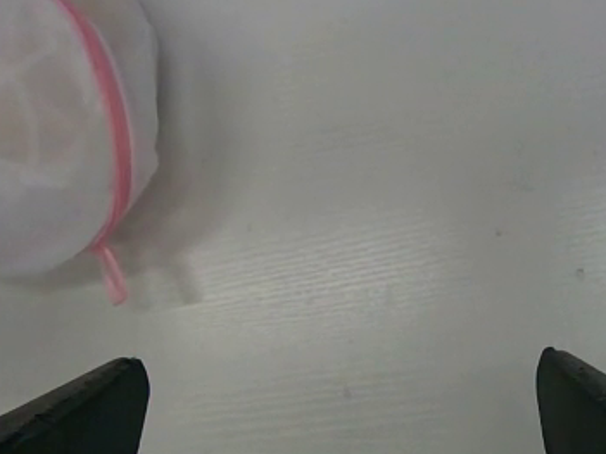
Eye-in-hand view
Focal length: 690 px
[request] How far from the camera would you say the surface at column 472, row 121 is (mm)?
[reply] roughly 326 millimeters
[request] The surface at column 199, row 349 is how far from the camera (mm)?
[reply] roughly 366 millimeters
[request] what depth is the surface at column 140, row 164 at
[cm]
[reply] roughly 34.2 centimeters
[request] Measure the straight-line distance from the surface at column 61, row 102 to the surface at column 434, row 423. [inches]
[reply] roughly 8.8 inches
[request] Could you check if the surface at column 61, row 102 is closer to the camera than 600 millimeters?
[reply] yes
